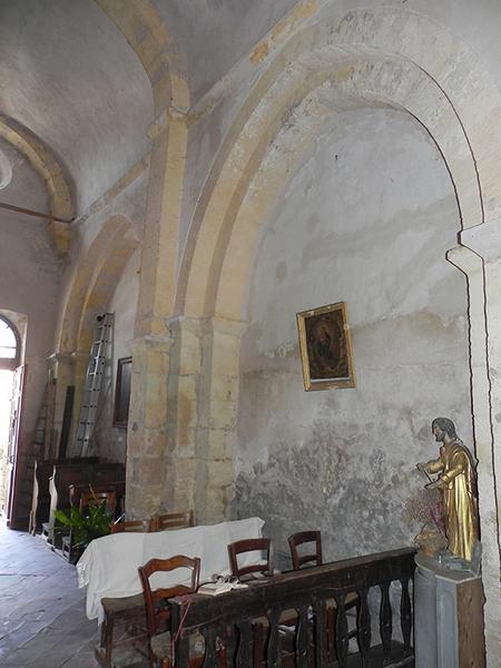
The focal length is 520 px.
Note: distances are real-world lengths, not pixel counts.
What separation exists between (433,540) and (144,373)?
3681 mm

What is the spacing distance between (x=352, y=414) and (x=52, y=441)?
6.99 metres

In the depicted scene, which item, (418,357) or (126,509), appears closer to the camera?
(418,357)

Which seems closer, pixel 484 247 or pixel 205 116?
pixel 484 247

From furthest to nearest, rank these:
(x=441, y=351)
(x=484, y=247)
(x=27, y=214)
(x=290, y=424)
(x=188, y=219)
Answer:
(x=27, y=214) > (x=188, y=219) > (x=290, y=424) > (x=441, y=351) > (x=484, y=247)

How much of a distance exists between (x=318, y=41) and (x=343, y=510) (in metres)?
3.98

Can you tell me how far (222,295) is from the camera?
19.2ft

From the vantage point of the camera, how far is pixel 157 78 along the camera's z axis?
6641mm

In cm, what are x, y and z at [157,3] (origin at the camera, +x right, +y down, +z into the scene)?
(-114, -403, 641)

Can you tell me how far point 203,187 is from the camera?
5.92 m

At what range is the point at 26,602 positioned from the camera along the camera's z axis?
5.25m

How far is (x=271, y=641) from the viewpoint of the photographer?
2.75 meters

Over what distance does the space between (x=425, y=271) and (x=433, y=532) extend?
186 centimetres

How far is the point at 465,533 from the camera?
2998mm

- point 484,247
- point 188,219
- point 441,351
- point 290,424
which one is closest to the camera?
point 484,247

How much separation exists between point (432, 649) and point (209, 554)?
2.09m

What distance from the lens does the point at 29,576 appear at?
20.3ft

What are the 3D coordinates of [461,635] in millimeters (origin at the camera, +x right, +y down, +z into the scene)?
(1105, 1577, 2746)

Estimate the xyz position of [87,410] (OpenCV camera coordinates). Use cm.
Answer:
(-286, 134, 919)

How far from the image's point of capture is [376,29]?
388 centimetres

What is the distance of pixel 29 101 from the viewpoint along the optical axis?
922 centimetres

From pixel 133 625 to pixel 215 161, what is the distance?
4499mm

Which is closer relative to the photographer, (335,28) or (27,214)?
(335,28)
